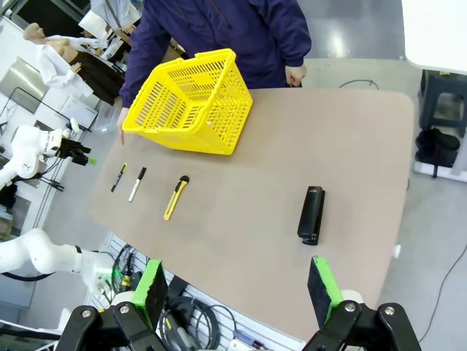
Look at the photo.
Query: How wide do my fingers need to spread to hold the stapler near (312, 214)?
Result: 40 millimeters
